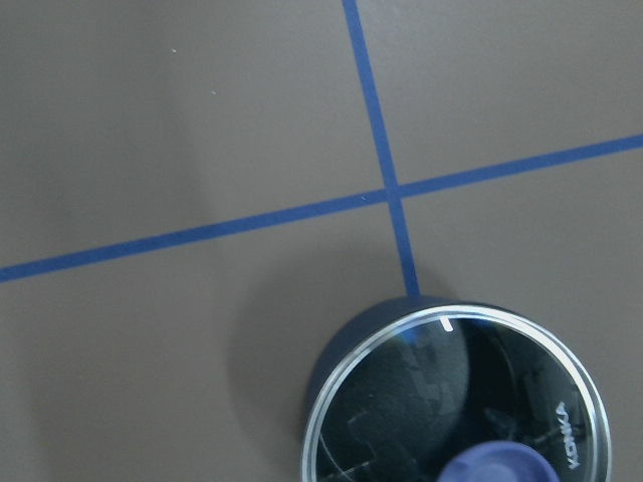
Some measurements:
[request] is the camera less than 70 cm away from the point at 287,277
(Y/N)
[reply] Y
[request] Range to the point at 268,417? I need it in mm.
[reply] 335
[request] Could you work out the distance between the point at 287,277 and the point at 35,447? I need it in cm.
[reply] 21.1
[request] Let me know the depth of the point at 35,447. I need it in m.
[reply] 0.323
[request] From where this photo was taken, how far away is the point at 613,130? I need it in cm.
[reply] 35.3
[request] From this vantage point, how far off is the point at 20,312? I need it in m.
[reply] 0.322
